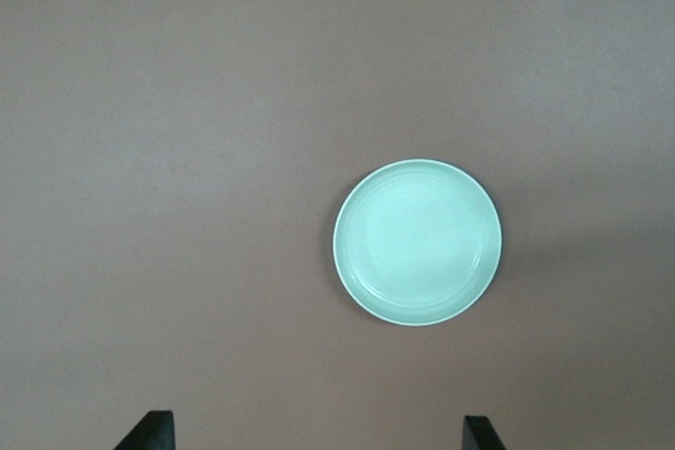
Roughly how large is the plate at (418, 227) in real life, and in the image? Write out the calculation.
Physical size ~ 19.9 cm
Opposite edges: (333, 242), (501, 242)
Size in the image = 501 - 333 = 168 px
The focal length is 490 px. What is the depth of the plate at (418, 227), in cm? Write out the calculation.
Distance from the camera = focal length * physical size / size in the image = 490 * 19.9 / 168 = 58.0 cm
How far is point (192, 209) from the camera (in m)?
0.594
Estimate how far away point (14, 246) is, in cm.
60.0
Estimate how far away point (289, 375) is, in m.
0.633
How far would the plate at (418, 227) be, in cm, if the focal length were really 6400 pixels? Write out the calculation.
Distance from the camera = focal length * physical size / size in the image = 6400 * 19.9 / 168 = 758.1 cm
